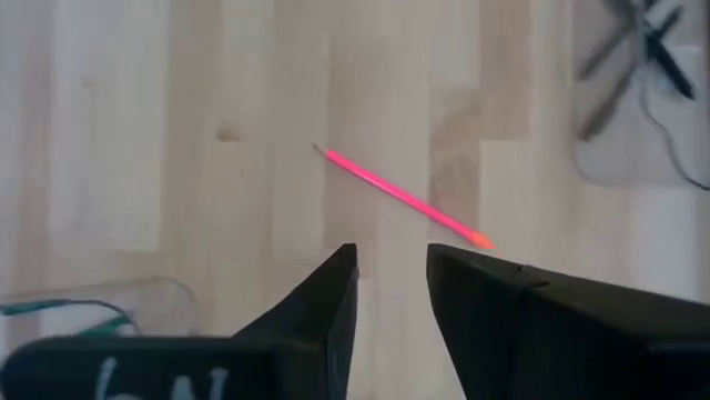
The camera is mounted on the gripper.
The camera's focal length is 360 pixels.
> How far does the hand need to go straight ahead to be even with the pink pencil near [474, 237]?
[a] 6 inches
[b] 8 inches
b
> which way to nudge the arm for the pink pencil, left or right
[a] right
[b] left
a
